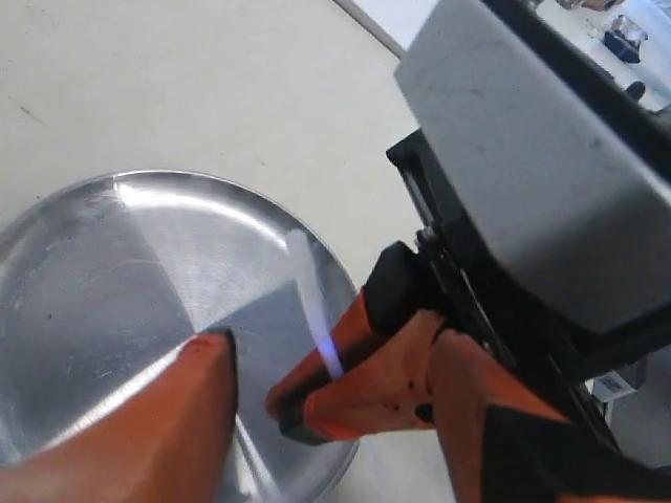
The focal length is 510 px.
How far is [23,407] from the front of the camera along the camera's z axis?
10.85 inches

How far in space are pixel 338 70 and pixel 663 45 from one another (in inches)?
51.67

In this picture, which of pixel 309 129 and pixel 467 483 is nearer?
pixel 467 483

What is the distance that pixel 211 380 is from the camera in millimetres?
96

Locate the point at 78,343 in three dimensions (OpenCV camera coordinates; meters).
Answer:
(-0.151, 0.068, 0.308)

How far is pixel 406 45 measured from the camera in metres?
0.719

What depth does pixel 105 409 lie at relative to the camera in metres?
0.296

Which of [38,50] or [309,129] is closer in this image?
[38,50]

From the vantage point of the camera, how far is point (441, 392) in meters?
0.113

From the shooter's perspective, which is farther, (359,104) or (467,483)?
(359,104)

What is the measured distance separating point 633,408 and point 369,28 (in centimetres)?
142.1

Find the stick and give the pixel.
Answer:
(311, 288)

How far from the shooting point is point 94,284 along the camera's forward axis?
332 millimetres

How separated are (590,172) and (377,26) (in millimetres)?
685

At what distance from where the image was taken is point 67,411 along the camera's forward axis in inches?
11.23

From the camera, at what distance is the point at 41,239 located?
0.327 m

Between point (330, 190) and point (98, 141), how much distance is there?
0.204m

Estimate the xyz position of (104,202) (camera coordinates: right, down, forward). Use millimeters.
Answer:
(-160, -18, 363)
